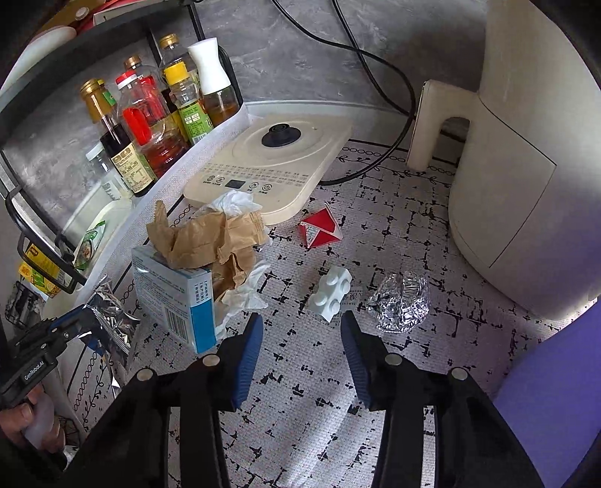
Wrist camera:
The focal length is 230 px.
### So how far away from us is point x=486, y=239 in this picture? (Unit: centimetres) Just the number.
13.9

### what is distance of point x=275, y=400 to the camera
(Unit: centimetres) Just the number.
14.8

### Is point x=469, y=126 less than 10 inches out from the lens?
Yes.

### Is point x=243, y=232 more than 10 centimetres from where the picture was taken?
Yes.

